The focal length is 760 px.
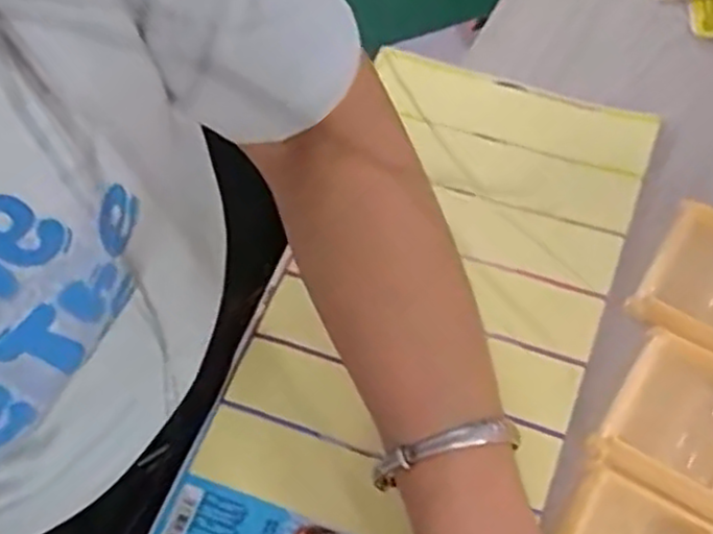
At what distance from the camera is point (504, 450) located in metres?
0.30

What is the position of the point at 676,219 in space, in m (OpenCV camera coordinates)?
(0.173, -0.025, 0.400)

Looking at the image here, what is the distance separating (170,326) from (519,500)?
0.18 metres

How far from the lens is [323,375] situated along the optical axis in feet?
1.56

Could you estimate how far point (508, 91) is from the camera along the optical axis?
0.46 m

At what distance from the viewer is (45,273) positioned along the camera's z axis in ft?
0.87

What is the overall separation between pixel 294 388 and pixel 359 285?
0.629 ft

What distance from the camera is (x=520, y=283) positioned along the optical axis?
402 mm

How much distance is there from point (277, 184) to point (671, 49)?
286 millimetres

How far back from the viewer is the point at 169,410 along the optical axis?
0.38 m

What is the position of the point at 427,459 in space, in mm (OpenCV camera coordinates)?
(28, 77, 294)

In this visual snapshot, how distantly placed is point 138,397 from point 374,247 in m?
0.14

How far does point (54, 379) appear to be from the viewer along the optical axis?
28.8 centimetres

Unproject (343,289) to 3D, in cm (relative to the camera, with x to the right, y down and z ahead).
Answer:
(-0.4, 1.0, 31.1)

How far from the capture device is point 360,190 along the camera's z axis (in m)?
0.31

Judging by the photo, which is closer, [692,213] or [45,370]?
[45,370]

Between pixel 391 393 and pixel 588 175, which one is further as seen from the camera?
pixel 588 175

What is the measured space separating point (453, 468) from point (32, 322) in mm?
162

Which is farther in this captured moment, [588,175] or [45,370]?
[588,175]

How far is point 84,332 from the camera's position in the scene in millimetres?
291
